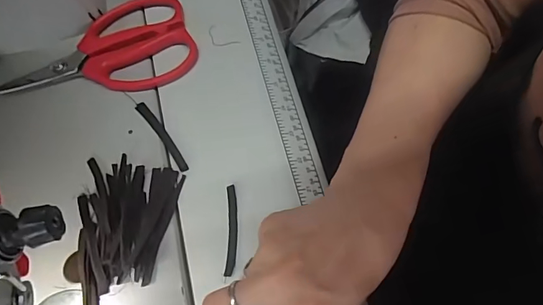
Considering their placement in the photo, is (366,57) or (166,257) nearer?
(166,257)

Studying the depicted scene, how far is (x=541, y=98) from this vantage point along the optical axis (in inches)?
9.11

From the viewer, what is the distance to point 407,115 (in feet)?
0.84

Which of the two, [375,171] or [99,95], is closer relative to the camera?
[375,171]

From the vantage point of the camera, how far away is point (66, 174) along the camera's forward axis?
34.0cm

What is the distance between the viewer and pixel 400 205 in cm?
23.6

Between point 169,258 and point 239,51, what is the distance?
0.19m

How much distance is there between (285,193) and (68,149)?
0.18 metres

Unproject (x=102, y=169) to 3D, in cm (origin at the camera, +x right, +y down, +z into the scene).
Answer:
(-13.1, 1.4, 33.1)

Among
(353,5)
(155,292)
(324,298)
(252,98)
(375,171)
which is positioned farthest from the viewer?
(353,5)

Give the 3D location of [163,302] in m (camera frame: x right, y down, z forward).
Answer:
(-0.074, 0.104, 0.286)

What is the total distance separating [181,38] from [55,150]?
0.14m

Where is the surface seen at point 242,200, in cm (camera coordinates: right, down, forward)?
(-2.2, 3.6, 31.0)

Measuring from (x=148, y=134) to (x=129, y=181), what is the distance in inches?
1.69

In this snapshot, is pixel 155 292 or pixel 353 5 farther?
pixel 353 5

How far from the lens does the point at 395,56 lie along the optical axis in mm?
289

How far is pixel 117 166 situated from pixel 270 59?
160 mm

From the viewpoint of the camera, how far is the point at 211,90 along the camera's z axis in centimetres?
35.9

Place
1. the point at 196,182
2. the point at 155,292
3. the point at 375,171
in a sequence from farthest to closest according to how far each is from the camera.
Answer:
the point at 196,182 > the point at 155,292 > the point at 375,171

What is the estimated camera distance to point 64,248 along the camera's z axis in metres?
0.31

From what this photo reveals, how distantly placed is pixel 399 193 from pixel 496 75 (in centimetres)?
11.5

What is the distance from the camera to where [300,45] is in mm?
732

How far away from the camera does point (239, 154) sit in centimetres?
32.8
